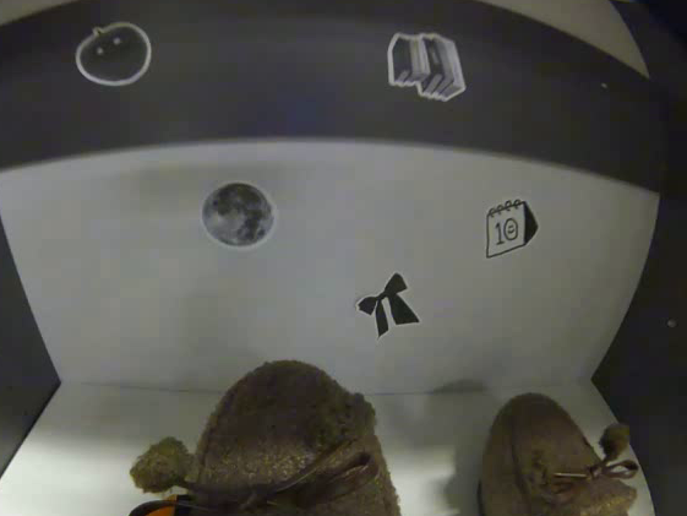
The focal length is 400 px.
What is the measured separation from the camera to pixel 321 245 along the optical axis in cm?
23.2

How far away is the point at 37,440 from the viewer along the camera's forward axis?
0.182 metres

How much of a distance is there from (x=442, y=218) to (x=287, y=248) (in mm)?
98

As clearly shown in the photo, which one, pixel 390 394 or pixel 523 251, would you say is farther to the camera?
pixel 390 394

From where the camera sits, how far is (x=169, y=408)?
0.246 m

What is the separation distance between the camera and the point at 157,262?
216mm

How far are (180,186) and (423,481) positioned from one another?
257 mm

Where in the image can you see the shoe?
(292, 479)

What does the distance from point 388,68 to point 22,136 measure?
0.696ft

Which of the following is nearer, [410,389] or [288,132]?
[288,132]

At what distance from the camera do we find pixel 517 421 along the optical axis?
8.07 inches

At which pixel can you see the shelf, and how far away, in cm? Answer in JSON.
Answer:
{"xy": [52, 467], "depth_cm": 16.6}

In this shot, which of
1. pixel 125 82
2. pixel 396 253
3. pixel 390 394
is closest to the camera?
pixel 125 82

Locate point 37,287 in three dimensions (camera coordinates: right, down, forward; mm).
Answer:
(-202, 17, 203)

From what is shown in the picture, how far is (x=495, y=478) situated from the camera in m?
0.182

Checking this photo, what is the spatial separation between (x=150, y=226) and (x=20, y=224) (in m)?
0.090

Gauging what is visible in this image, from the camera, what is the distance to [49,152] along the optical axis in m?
0.171

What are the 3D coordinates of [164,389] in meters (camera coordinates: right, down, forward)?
(-0.133, 0.114, 0.259)

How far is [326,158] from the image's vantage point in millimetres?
210
